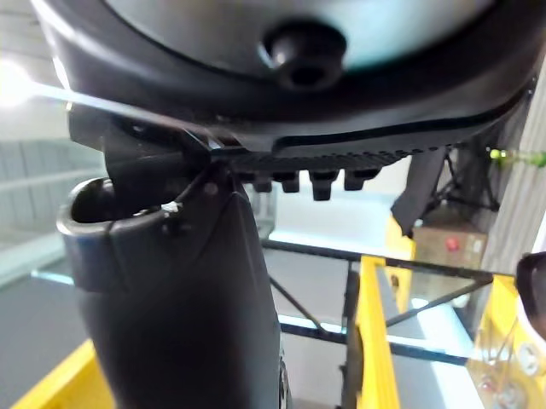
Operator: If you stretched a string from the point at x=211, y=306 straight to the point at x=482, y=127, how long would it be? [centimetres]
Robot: about 8.3 cm
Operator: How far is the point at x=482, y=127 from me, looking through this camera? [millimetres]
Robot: about 64 mm
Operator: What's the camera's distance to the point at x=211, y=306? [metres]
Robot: about 0.068 m
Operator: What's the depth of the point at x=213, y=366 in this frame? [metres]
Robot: about 0.070 m
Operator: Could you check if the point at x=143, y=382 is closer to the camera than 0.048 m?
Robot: nope
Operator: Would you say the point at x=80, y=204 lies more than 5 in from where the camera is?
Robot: nope
